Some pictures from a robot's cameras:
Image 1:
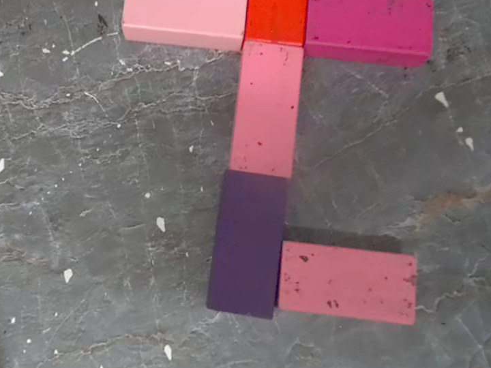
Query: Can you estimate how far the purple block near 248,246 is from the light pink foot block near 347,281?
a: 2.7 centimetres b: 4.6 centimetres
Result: b
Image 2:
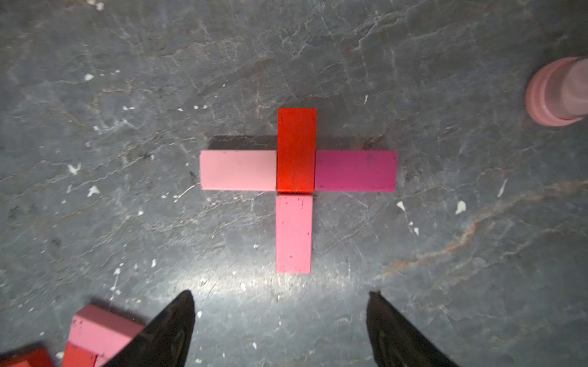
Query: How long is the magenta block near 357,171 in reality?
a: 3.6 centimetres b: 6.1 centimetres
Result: b
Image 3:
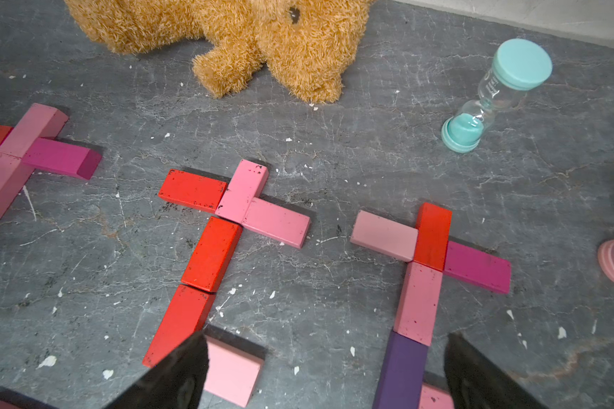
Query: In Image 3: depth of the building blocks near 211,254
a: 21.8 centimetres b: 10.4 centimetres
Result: a
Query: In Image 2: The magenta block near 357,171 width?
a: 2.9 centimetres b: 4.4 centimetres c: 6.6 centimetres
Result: a
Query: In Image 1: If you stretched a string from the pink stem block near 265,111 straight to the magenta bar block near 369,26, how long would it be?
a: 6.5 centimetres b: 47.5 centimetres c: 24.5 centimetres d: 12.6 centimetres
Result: a
